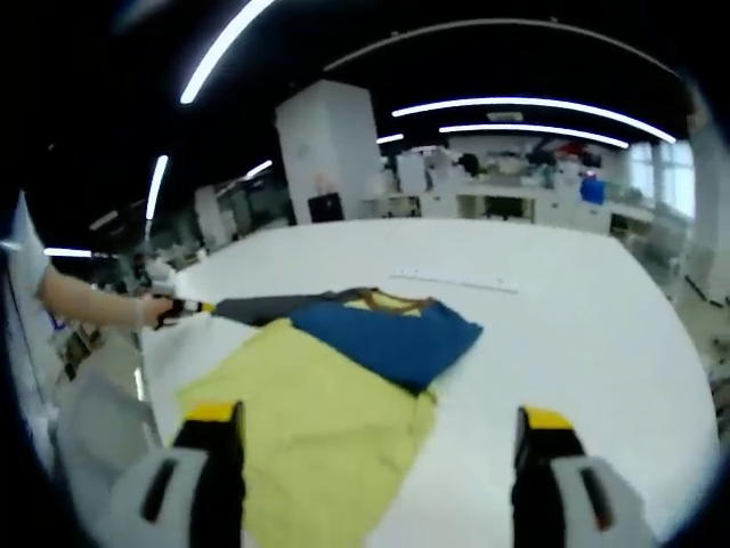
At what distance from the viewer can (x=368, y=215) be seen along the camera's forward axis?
10.164 feet

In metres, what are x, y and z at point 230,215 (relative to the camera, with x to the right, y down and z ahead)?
(-3.327, -1.798, 4.550)

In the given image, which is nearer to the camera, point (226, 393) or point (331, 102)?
point (226, 393)

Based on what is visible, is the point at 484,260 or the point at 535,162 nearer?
the point at 484,260

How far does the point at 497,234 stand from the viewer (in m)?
0.742

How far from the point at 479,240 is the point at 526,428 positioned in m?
0.720

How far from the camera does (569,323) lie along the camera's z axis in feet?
0.967

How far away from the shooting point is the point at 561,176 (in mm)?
1557

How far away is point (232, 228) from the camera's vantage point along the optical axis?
4.671 meters

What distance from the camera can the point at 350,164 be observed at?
2736 millimetres

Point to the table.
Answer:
(593, 343)

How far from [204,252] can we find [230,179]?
4430 mm

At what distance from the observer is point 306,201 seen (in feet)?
9.832

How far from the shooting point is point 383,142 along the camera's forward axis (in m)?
4.495

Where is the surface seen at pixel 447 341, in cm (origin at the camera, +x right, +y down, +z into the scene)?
(10.0, 6.7, 31.8)

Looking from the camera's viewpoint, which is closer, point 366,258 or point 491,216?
point 366,258

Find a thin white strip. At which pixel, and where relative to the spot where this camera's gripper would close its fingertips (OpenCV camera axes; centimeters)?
(456,281), offset (15.9, -8.1, 35.7)

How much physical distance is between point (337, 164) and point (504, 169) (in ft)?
13.329

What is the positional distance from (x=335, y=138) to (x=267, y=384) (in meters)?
2.971
